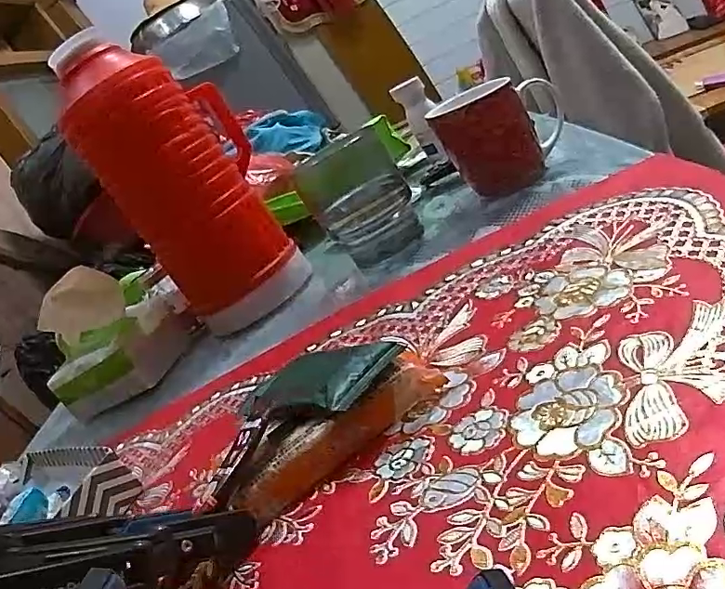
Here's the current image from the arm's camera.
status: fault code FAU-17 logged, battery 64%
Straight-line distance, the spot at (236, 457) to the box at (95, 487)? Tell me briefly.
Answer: Looks like 135 mm.
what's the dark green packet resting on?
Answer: an orange packet
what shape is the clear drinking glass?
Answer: round, like a cylinder
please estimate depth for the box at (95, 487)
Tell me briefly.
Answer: Approximately 328 mm.
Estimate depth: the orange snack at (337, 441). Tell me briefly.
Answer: Somewhere near 262 mm.
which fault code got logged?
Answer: FAU-17
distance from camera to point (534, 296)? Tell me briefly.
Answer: The camera is 310 mm from point (534, 296).
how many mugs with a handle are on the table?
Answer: There is one mug.
